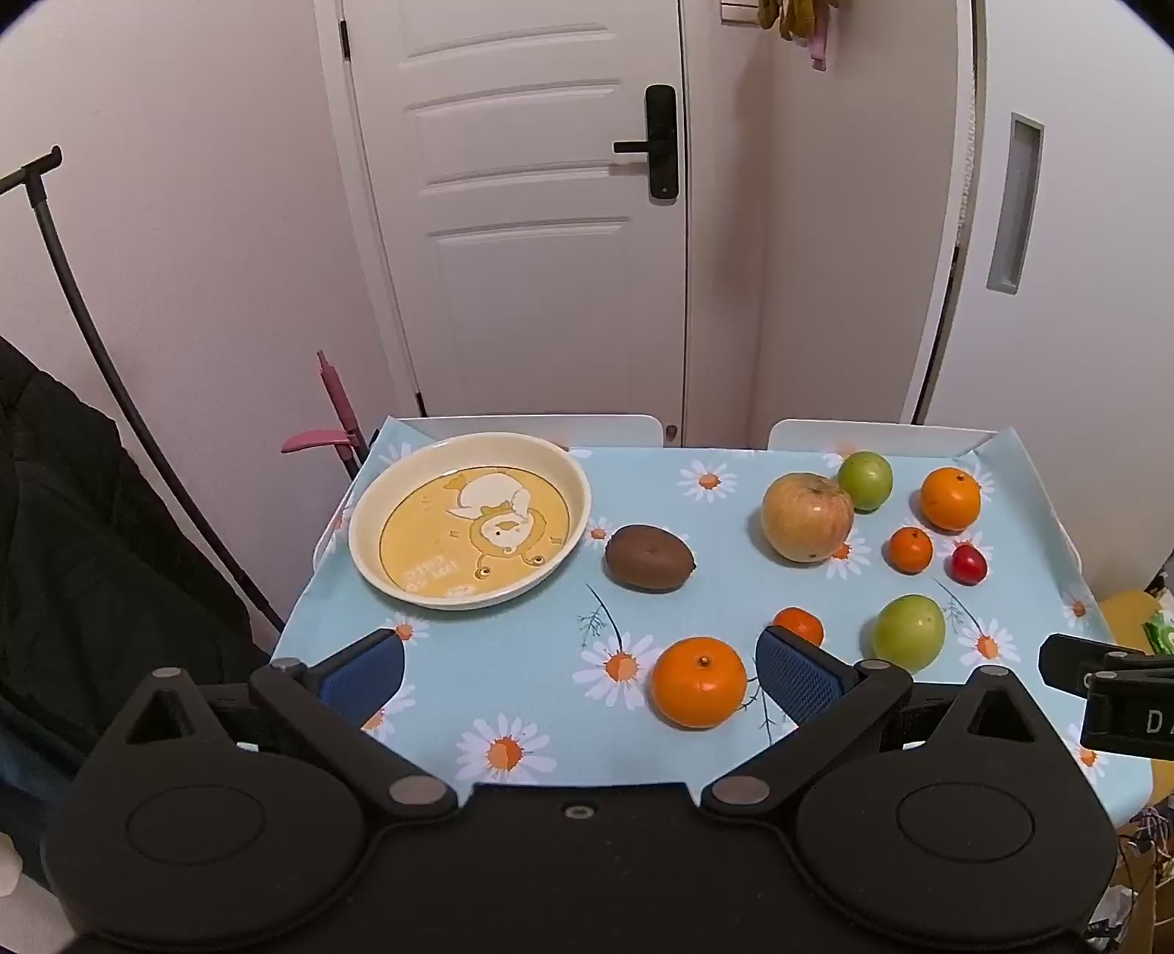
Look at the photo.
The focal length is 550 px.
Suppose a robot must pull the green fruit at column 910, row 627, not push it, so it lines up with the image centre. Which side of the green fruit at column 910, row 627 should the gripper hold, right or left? left
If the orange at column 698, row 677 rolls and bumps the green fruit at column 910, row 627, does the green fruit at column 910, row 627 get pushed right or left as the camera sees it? right
